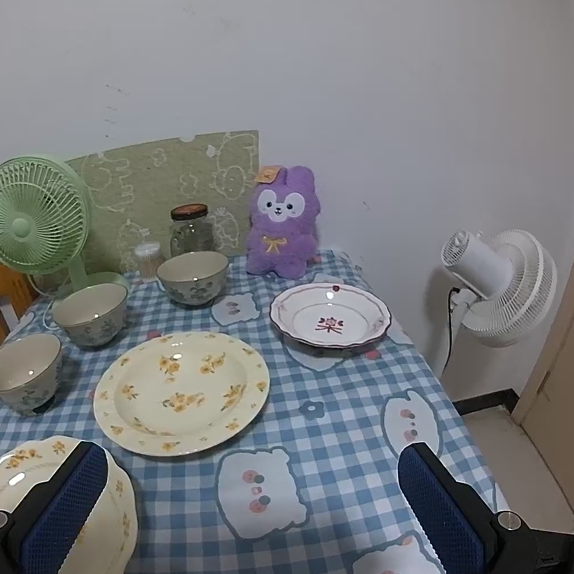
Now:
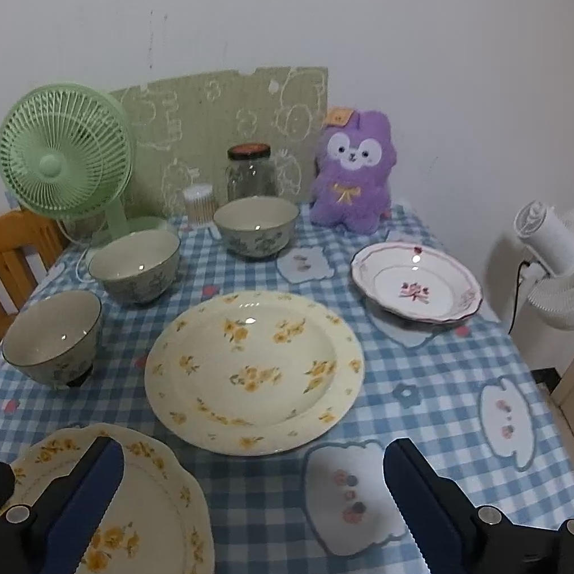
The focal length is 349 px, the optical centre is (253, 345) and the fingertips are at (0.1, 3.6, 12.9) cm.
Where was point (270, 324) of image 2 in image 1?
[198, 359]
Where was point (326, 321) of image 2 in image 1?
[242, 353]
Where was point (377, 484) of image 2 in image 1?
[280, 482]
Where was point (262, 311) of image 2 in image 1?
[191, 348]
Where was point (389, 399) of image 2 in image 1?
[295, 413]
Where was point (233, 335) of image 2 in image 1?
[167, 368]
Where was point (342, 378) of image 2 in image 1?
[249, 395]
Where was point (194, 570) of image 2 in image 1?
[123, 545]
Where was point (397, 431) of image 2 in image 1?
[302, 439]
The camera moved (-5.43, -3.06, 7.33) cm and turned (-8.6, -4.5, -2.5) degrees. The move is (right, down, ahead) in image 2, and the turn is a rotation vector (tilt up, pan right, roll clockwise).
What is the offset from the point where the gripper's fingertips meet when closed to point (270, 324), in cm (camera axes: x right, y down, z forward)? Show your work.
In image 1: (198, 359)
Lens distortion: small
Without the rotation = (198, 359) rotated by (8.6, 4.5, 2.5) degrees = (226, 305)
Shift in x = 226 - 270 = -44 px
Pixels from centre = 226 - 253 = -27 px
Depth = (focal length * move right - pixels from centre * move ahead) / shift = (349 * (-5.43) - (-27) * 7.33) / (-44) = (-1895.07 - (-197.91)) / (-44) = -1697.16 / (-44) = 38.6 cm
Right of the camera = (x - centre x) * depth / focal length = (270 - 253) * 38.6 / 349 = 1.9 cm
Down from the camera = (y - centre y) * depth / focal length = (324 - 345) * 38.6 / 349 = -2.3 cm
From the fingertips = (right, down, depth) - fingertips = (1.9, -2.3, 38.6) - (0.1, 3.6, 12.9) = (1.8, -5.9, 25.7) cm
Would the fingertips close on that exact spot? no
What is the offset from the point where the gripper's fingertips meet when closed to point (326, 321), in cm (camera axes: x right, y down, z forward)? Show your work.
In image 1: (242, 353)
Lens distortion: small
Without the rotation = (242, 353) rotated by (8.6, 4.5, 2.5) degrees = (270, 300)
Shift in x = 270 - 326 = -56 px
Pixels from centre = 270 - 253 = 17 px
Depth = (focal length * move right - pixels from centre * move ahead) / shift = (349 * (-5.43) - 17 * 7.33) / (-56) = (-1895.07 - 124.61) / (-56) = -2019.68 / (-56) = 36.1 cm
Right of the camera: about 7.7 cm
Down from the camera: about -2.5 cm
From the fingertips = (right, down, depth) - fingertips = (7.7, -2.5, 36.1) - (0.1, 3.6, 12.9) = (7.6, -6.1, 23.2) cm
Would the fingertips close on that exact spot? no
